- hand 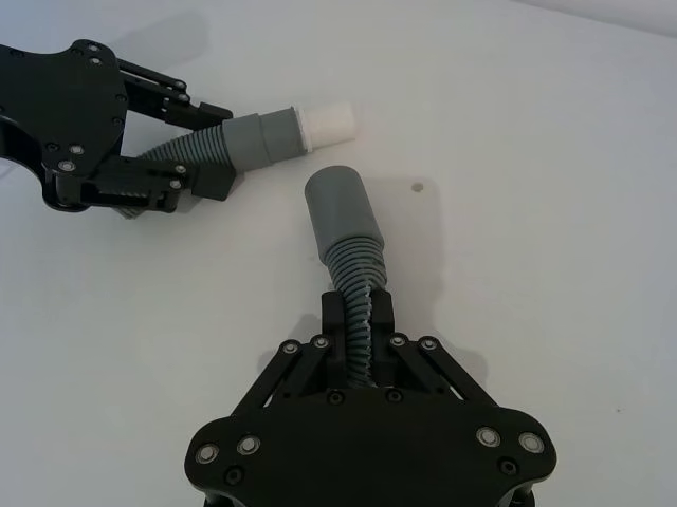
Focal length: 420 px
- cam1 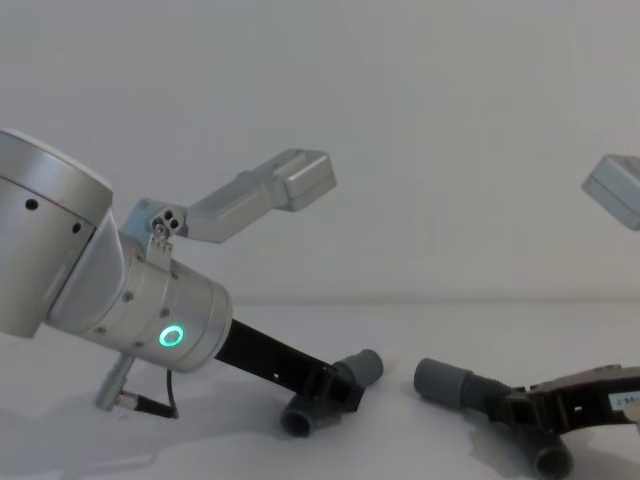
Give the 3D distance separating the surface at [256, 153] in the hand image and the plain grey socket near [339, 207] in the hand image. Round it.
5 cm
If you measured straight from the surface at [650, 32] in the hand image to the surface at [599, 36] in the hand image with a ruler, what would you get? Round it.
2 cm
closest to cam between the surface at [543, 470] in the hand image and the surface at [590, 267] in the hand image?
The surface at [543, 470] in the hand image
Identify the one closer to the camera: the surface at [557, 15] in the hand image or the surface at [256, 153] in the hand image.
The surface at [256, 153] in the hand image
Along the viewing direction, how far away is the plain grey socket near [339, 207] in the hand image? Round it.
17 cm
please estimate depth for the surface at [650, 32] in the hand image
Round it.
20 cm
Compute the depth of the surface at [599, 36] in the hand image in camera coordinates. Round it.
20 cm
